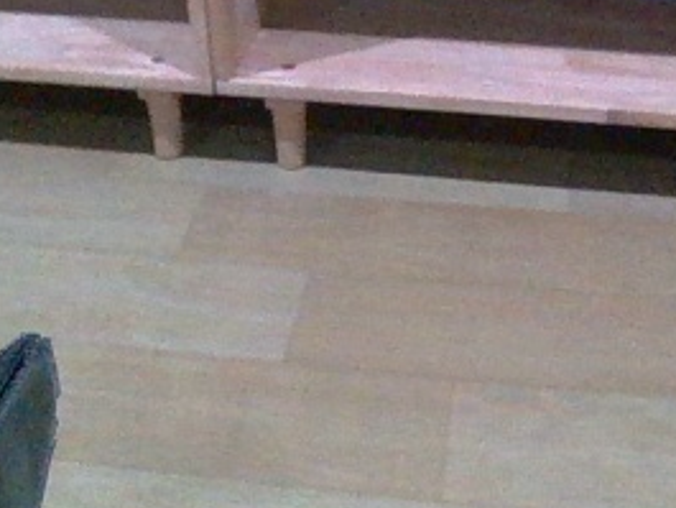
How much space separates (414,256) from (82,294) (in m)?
0.305

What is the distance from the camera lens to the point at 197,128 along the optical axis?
1.132 m

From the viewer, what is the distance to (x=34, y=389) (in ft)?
0.323

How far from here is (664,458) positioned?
772 mm

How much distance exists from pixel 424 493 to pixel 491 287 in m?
0.236

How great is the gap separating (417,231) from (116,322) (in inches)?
11.57

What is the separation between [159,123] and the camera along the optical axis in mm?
1083

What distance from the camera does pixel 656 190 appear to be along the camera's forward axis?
1032 millimetres

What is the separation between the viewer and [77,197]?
41.00 inches

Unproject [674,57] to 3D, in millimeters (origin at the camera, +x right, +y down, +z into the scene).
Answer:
(369, -215, 1084)

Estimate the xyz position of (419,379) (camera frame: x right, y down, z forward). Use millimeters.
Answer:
(67, 101, 845)

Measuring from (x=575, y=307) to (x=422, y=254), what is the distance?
15.2 cm

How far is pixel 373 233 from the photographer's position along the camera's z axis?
987mm

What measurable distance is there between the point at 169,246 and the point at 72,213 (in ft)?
0.377

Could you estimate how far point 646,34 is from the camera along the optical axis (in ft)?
3.685

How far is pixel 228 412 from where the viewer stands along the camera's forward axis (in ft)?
2.700

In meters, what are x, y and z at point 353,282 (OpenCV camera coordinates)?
(0.015, 0.024, 0.938)
